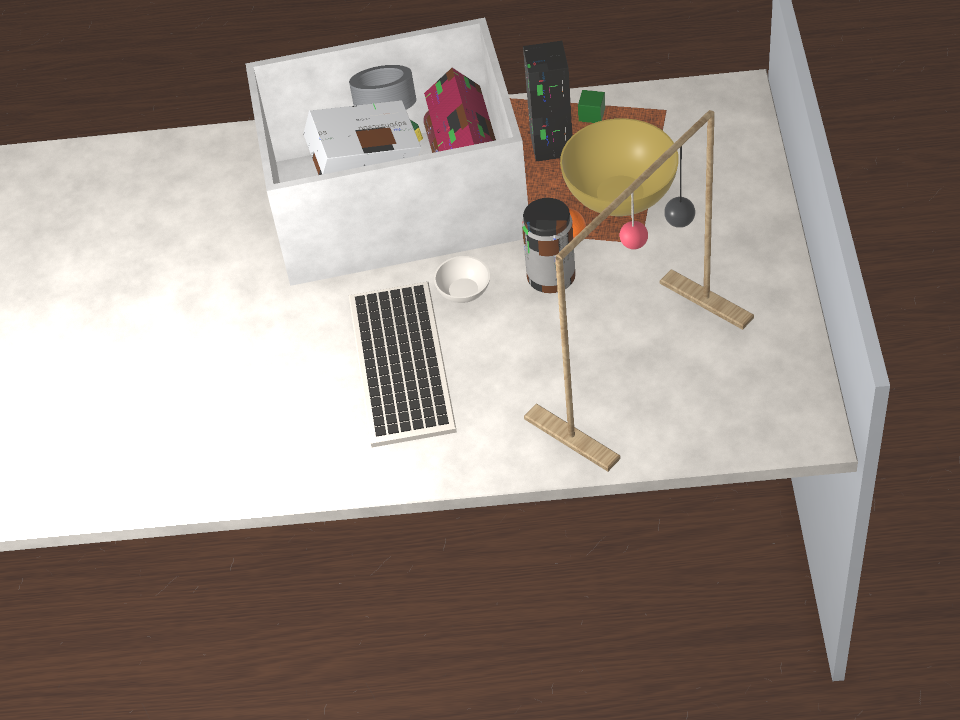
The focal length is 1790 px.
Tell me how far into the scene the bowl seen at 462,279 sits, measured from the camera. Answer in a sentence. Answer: I'd estimate 2.87 m.
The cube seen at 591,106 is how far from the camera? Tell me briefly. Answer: Roughly 3.05 m from the viewpoint.
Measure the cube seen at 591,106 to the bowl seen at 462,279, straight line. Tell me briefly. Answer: roughly 0.41 m
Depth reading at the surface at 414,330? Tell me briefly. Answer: Looks like 2.80 m.
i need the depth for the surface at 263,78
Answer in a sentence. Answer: The depth is 2.93 m.
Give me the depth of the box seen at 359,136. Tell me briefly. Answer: Around 2.76 m.
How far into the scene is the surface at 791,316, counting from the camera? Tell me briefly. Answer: Roughly 2.77 m.
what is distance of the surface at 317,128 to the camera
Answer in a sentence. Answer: That's 2.75 m.
